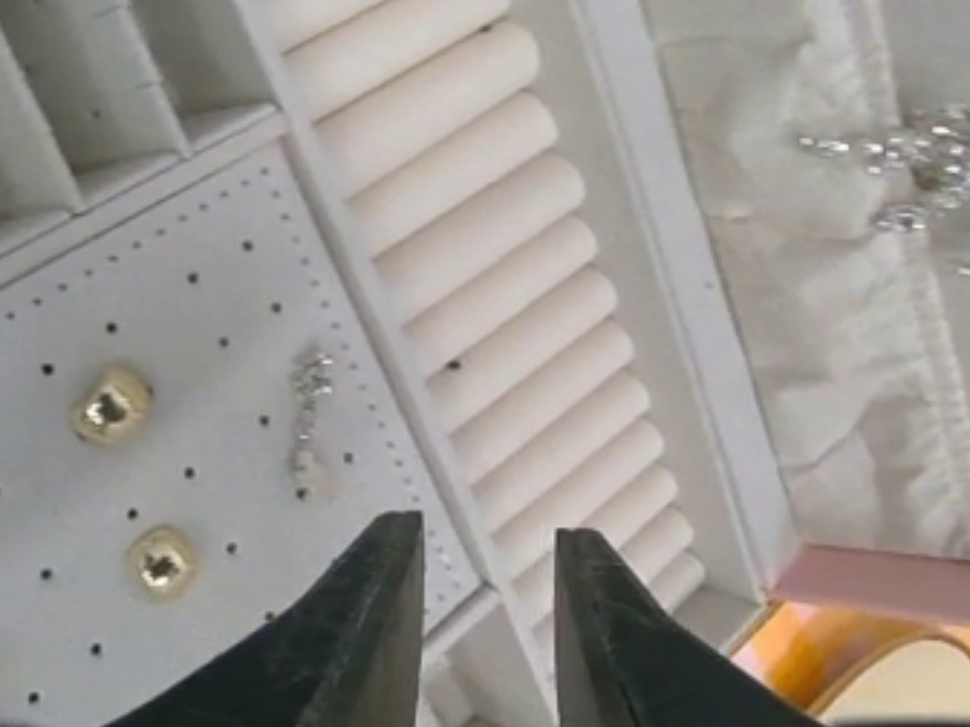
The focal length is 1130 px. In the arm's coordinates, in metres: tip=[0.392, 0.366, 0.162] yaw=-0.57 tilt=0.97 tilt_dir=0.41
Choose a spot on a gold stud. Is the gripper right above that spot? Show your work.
Gold stud: pixel (116, 405)
Spot straight below the gripper: (251, 477)
Error right in the picture ≈ -0.025 m
Error up in the picture ≈ 0.015 m
Picture right, in the arm's axes = (cos(yaw), sin(yaw)) = (cos(-0.57), sin(-0.57)) = (0.842, -0.540)
Picture up, in the arm's axes = (-sin(yaw), cos(yaw)) = (0.540, 0.842)
Move = error right · picture right + error up · picture up = -0.025 · (0.842, -0.540) + 0.015 · (0.540, 0.842) = (-0.013, 0.026) m
Goal = tip + move = (0.392, 0.366) + (-0.013, 0.026) = (0.379, 0.392) m
Length of the move = √((-0.013)² + 0.026²) = 0.029 m
Lined up (within 0.02 m)? 0.029 ≥ 0.02, so no
